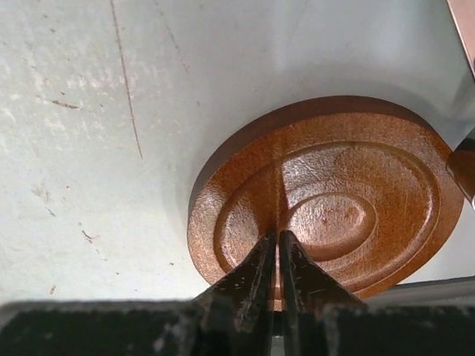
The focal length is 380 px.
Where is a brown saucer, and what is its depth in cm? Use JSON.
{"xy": [328, 172], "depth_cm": 13.0}
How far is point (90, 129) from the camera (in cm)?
11.6
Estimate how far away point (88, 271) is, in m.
0.158
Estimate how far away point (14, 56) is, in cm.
9.9
